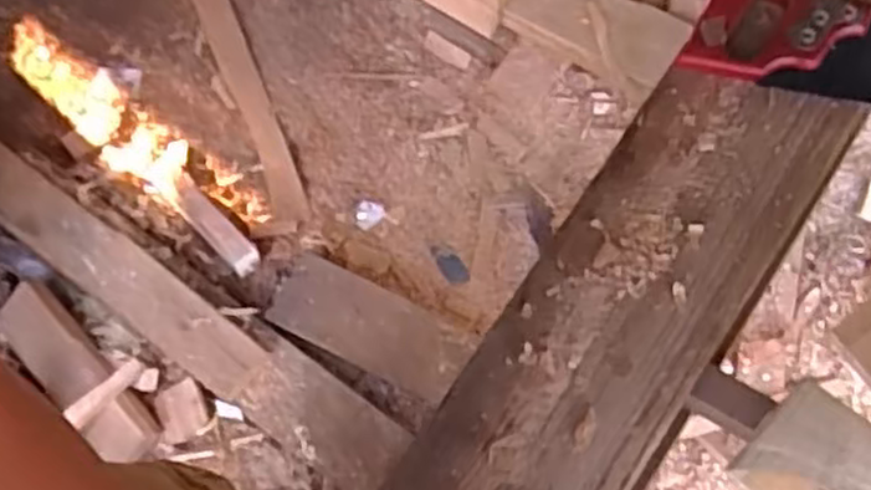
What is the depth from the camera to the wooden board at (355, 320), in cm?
134.3
